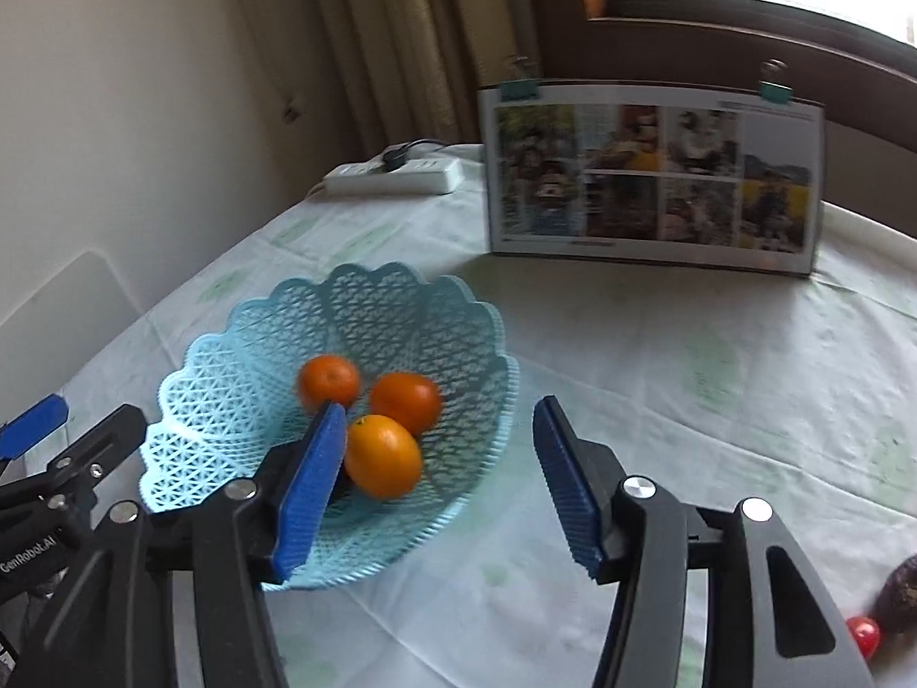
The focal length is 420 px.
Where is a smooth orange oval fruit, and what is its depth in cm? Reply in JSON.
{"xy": [327, 377], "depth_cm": 23.6}
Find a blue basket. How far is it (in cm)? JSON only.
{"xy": [229, 404], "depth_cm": 25.3}
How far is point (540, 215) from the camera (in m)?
0.33
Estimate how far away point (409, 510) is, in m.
0.18
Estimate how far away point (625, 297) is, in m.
0.29
